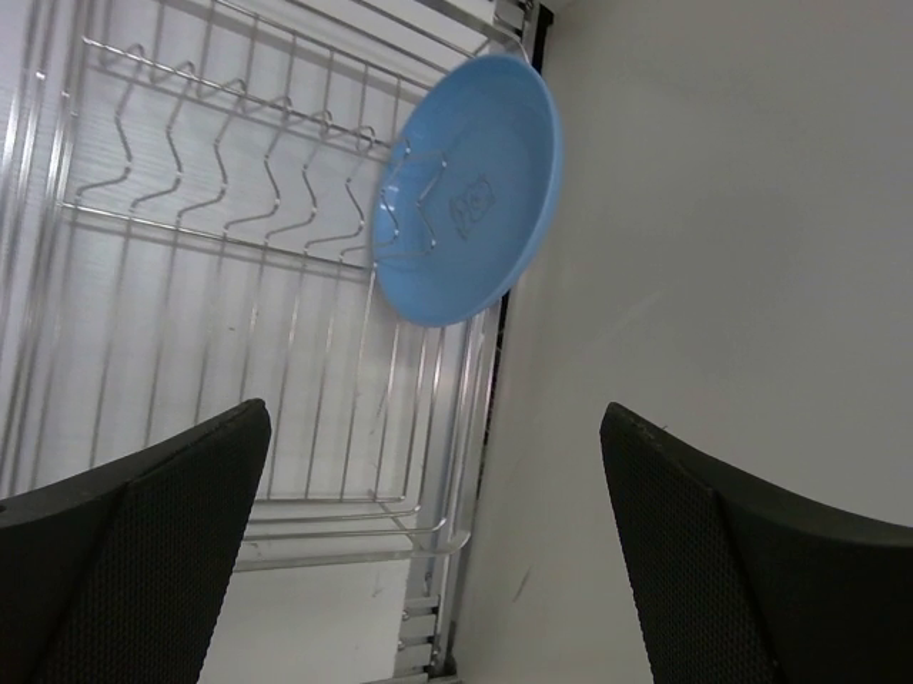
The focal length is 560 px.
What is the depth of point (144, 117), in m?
0.393
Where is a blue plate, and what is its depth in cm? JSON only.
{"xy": [467, 198], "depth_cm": 42.3}
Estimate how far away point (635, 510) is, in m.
0.120
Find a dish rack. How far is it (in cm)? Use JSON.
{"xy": [197, 146], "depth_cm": 41.2}
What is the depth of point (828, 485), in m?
0.329
